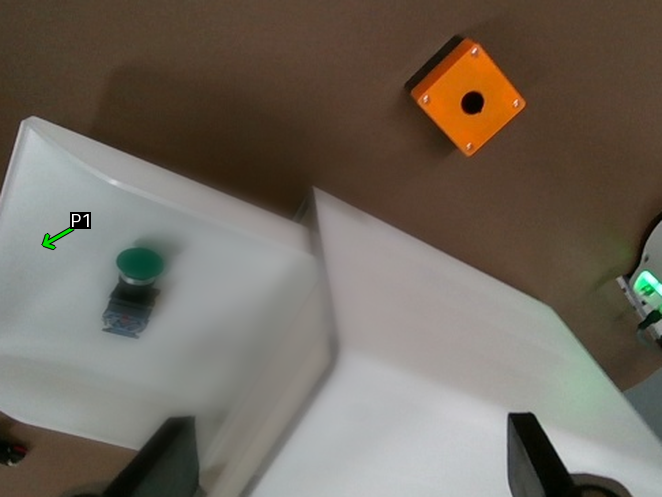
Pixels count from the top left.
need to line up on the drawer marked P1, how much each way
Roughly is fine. left by 29 cm and up by 1 cm
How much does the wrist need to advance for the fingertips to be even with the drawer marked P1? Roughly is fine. ~31 cm
